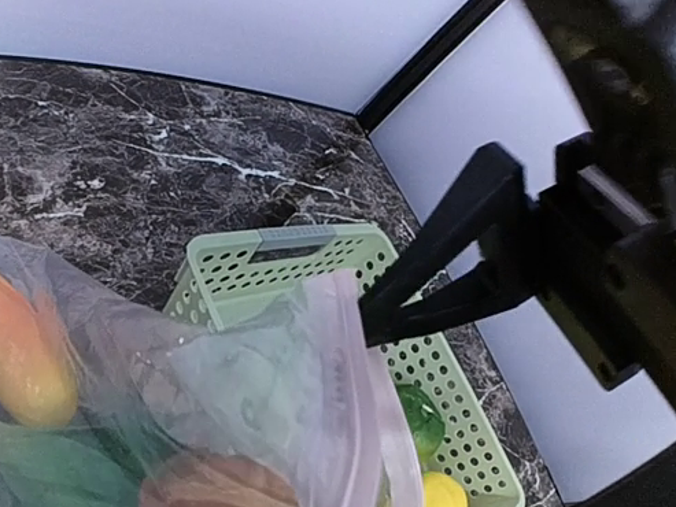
From this vantage point, how far off is the spot at column 473, row 228?
13.8 cm

The spot at column 588, row 415 is how far from the spot at column 187, row 96?
67.4 cm

How far is the spot at column 87, row 391 from the spot at column 110, row 504?
6.8 cm

Give me the depth of the spot at column 56, row 476.
21.0 cm

At what distance from the camera does the spot at column 87, row 391 appear?
23.9 cm

